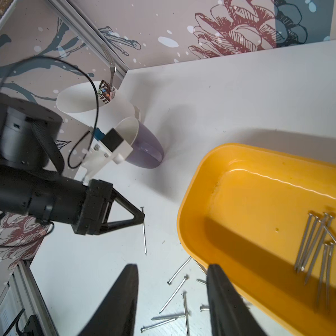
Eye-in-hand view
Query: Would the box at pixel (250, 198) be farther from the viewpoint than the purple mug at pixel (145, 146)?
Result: no
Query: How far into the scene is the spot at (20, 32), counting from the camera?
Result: 0.502m
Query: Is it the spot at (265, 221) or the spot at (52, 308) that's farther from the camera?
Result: the spot at (52, 308)
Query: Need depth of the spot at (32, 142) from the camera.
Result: 0.198m
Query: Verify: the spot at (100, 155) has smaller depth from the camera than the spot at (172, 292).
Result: yes
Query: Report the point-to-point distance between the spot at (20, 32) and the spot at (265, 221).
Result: 0.710m
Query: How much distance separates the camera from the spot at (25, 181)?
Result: 0.210m
